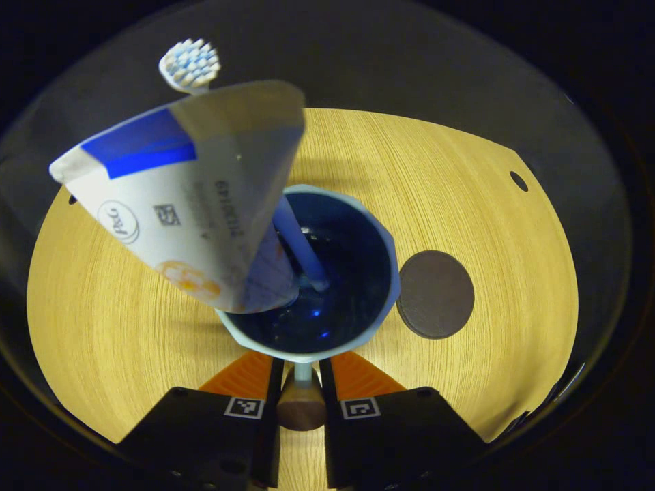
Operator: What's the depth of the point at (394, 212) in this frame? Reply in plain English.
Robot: Relative to the camera, the point at (394, 212) sits at a depth of 26.2 centimeters.
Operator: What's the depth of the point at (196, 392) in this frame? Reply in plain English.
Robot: Relative to the camera, the point at (196, 392) sits at a depth of 5.7 centimeters.
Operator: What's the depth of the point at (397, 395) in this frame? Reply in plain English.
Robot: Relative to the camera, the point at (397, 395) sits at a depth of 6.6 centimeters.
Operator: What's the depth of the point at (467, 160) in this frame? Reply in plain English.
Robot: Relative to the camera, the point at (467, 160) sits at a depth of 33.8 centimeters.
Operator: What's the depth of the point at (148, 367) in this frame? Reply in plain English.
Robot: Relative to the camera, the point at (148, 367) sits at a depth of 14.6 centimeters.
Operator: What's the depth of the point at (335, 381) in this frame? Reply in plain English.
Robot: Relative to the camera, the point at (335, 381) sits at a depth of 8.2 centimeters.
